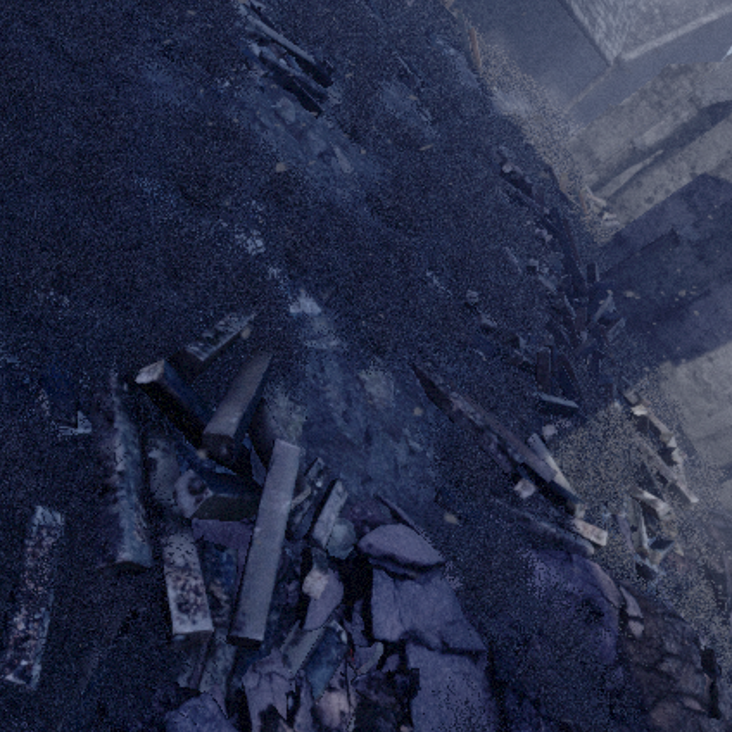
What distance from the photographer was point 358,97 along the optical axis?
8.49 meters

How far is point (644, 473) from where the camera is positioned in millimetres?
8924

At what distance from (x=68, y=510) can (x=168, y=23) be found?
5.45 metres

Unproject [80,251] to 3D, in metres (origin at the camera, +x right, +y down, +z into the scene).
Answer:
(-1.72, -0.67, 3.26)

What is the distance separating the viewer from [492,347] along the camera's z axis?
7.48m

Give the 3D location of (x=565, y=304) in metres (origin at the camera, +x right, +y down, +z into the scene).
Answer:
(3.41, -0.99, 10.18)

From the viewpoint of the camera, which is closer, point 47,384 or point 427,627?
point 47,384

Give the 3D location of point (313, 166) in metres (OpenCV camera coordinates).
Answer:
(-0.69, -2.42, 7.14)

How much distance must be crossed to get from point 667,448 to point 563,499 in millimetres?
4775

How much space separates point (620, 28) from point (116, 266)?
1272 inches

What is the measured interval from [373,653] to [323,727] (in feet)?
2.11

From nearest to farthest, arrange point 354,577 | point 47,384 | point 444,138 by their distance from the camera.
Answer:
1. point 47,384
2. point 354,577
3. point 444,138

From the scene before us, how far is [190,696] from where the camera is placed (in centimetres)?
246

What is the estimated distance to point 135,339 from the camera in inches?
136

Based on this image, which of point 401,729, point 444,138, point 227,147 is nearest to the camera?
point 401,729

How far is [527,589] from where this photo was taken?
500 centimetres

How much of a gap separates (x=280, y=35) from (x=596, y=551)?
7894 millimetres

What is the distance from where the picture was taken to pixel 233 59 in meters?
6.76

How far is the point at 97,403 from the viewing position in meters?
3.03

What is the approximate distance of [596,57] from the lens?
28.3 m

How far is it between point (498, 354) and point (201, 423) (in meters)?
5.11

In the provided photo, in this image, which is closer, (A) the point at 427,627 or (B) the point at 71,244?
(B) the point at 71,244

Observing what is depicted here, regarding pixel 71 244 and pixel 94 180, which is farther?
pixel 94 180
